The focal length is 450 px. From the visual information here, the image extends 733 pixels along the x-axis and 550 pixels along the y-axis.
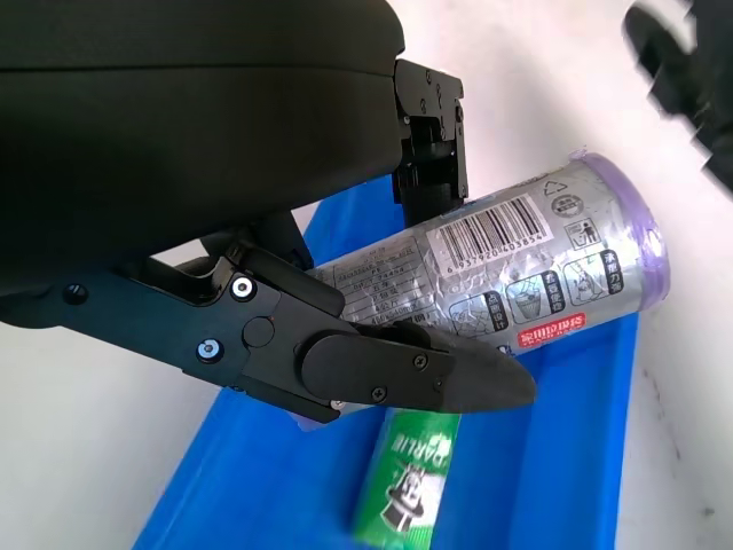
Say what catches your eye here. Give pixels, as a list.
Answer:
- pack [504,258]
- green box [412,482]

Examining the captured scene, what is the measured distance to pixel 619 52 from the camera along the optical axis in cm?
38.0

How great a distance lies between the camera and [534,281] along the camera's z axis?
106 mm
